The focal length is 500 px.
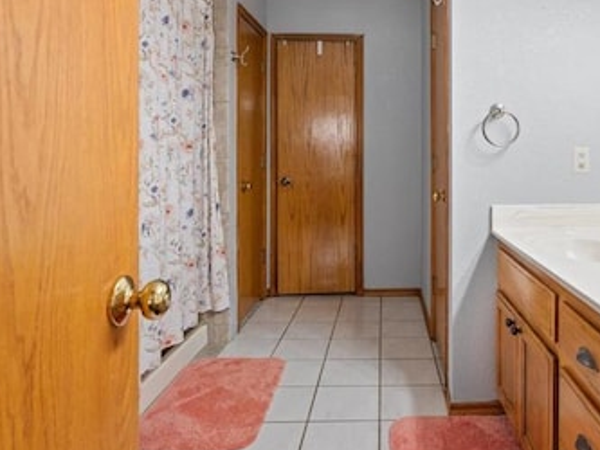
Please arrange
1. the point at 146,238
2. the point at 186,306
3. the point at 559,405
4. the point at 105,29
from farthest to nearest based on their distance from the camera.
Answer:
the point at 186,306 → the point at 146,238 → the point at 559,405 → the point at 105,29

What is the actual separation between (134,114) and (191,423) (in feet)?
5.74

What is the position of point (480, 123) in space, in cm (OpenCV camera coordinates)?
(77, -44, 203)

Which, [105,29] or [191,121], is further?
[191,121]

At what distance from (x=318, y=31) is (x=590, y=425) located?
3.59 meters

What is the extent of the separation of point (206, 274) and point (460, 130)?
171 centimetres

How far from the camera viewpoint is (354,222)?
4106mm

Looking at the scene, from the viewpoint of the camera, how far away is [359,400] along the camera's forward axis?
91.8 inches

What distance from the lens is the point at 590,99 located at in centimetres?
194

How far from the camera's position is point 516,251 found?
5.45ft

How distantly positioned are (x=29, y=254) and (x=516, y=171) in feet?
6.20

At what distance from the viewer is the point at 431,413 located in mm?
2150

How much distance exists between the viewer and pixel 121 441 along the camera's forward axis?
0.80 meters

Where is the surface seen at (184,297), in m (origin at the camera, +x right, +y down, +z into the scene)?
(-0.56, 0.37, 2.80)

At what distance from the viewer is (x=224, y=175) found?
10.4 ft

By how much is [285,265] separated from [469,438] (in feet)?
8.06

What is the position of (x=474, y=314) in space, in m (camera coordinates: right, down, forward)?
(0.77, 0.39, 2.12)

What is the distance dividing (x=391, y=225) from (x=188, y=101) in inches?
76.5

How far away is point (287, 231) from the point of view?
4.19 m

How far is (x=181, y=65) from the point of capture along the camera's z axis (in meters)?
2.69

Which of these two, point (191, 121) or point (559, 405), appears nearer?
point (559, 405)

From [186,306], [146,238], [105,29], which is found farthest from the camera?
[186,306]
